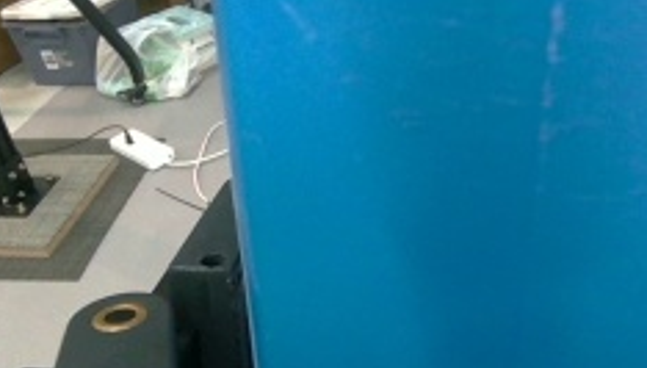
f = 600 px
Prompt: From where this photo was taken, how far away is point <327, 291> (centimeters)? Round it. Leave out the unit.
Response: 6

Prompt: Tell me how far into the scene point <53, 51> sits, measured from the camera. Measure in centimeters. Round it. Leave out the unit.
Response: 233

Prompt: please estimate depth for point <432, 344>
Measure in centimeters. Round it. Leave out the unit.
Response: 6

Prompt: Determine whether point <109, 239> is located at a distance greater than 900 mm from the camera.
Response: Yes

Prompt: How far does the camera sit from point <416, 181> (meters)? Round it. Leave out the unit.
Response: 0.05

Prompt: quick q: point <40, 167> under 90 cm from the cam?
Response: No

